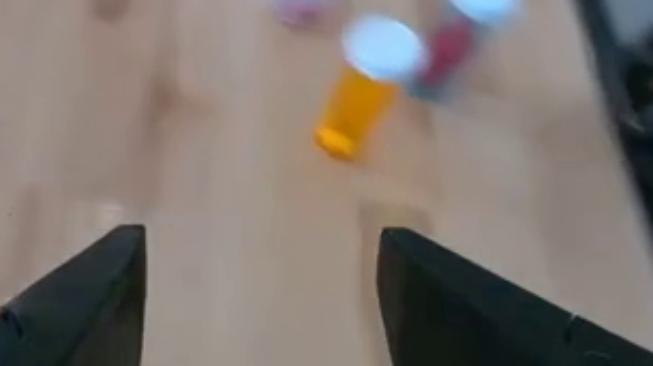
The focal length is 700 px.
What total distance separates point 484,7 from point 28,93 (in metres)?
0.192

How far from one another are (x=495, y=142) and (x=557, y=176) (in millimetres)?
32

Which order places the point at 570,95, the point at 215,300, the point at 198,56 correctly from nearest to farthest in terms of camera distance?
the point at 215,300, the point at 198,56, the point at 570,95

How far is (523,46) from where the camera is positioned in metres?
0.383

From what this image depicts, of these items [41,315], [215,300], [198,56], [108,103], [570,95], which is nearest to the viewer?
[41,315]

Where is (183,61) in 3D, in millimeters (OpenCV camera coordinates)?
(-66, -56, 309)

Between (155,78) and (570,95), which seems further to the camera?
(570,95)

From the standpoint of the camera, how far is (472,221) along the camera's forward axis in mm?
312

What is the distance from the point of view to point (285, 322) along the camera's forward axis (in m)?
0.261

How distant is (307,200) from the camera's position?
29.1 cm

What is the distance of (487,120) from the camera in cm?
34.5

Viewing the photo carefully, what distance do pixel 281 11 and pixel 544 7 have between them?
15.8 centimetres

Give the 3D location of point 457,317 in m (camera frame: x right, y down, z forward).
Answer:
(0.015, 0.016, 0.085)

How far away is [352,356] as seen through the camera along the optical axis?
0.263 metres

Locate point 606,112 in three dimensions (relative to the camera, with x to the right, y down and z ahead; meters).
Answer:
(0.138, -0.036, 0.374)

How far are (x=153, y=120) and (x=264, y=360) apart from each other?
10.9 cm

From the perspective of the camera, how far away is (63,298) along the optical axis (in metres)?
0.075

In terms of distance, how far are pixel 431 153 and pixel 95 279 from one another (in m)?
0.256

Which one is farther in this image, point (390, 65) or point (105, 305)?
point (390, 65)

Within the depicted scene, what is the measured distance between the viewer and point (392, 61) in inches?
10.15

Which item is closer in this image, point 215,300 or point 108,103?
point 215,300

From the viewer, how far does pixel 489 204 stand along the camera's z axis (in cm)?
32.0
